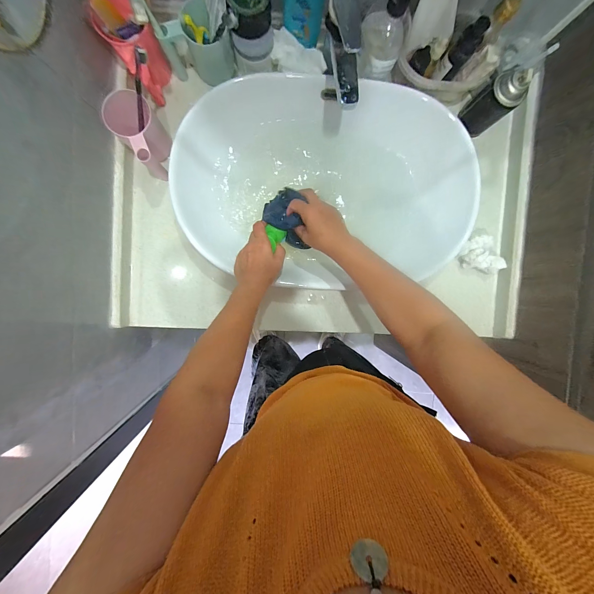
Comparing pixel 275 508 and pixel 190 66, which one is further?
pixel 190 66

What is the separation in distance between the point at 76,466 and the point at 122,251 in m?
0.372

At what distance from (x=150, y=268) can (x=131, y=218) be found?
4.14 inches

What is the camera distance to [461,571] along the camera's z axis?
0.144m

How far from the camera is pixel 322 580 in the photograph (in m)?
0.150

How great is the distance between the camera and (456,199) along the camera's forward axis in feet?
1.713

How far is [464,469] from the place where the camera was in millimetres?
189

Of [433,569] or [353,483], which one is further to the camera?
[353,483]

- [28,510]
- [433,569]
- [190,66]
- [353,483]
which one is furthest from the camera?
[190,66]

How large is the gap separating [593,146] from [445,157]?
0.212 m

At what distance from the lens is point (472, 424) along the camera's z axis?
0.238 meters

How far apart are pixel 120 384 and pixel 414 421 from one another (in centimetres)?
54.8

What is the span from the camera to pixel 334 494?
197 millimetres

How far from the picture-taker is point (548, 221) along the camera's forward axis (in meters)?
0.513

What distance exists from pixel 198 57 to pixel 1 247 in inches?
16.90

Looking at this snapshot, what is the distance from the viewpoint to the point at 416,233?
590 mm

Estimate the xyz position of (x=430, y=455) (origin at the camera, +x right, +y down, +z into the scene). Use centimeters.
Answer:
(10.8, 12.7, 21.4)

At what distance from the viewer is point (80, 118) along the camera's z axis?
40.6 cm

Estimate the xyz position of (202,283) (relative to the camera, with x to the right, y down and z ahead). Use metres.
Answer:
(-0.196, -0.028, 0.552)

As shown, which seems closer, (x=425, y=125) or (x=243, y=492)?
(x=243, y=492)

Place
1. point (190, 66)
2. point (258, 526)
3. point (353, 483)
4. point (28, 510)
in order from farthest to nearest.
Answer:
point (190, 66), point (28, 510), point (353, 483), point (258, 526)

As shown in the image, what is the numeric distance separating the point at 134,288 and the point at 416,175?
24.73 inches

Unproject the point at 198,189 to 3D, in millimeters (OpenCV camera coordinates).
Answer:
(-187, -203, 503)
